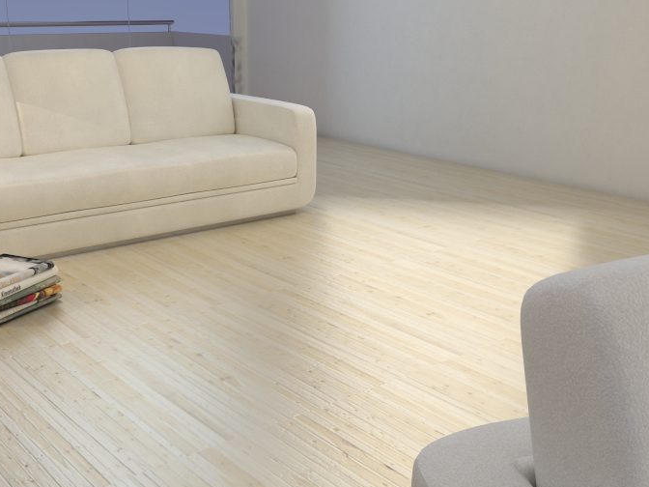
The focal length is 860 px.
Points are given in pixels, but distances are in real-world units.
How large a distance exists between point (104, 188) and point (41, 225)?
1.06 ft

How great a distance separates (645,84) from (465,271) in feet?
6.51

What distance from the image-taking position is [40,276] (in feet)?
10.4

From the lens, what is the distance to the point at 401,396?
2.52 meters

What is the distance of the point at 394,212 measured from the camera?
468 cm

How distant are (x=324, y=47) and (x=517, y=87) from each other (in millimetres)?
1999

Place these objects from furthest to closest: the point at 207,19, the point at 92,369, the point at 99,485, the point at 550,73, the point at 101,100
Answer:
1. the point at 207,19
2. the point at 550,73
3. the point at 101,100
4. the point at 92,369
5. the point at 99,485

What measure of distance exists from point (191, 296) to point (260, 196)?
3.86 ft

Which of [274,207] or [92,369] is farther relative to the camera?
[274,207]

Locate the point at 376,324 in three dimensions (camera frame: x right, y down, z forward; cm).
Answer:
(19, 29, 308)

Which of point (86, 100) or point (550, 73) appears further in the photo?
point (550, 73)

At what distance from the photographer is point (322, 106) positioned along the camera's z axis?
7.16 metres

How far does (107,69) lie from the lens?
444cm

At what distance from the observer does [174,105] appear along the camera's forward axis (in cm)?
463

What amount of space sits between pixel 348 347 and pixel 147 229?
1.55 m

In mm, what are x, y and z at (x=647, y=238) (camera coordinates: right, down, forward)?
(1594, -26, 4208)

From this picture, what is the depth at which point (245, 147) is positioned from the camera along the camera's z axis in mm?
4411

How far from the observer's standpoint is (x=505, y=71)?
5.61 meters

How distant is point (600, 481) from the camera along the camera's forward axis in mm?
898

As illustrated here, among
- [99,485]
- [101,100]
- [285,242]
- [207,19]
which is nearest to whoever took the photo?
[99,485]

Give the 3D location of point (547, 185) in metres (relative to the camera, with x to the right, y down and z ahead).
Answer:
(1.40, -0.37, 5.39)

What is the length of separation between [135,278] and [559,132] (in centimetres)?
302

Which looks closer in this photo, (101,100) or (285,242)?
(285,242)
